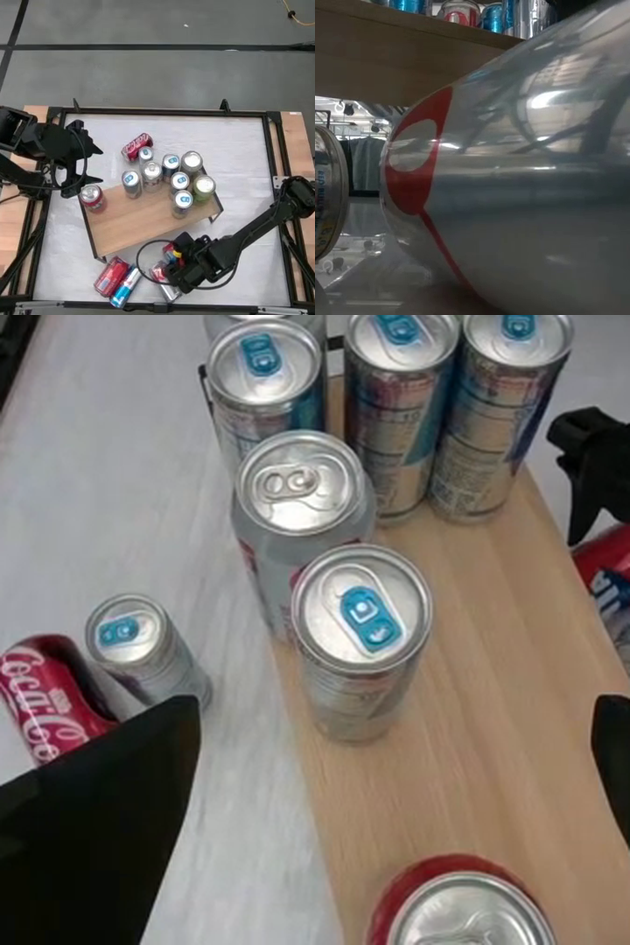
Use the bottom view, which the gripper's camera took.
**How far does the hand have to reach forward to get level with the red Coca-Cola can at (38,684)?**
292 mm from the fingertips.

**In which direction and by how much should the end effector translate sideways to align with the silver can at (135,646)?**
Just about 134 mm to the left.

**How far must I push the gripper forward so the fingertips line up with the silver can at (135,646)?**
That'd be 247 mm.

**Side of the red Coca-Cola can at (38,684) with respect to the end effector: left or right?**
Left, I think.

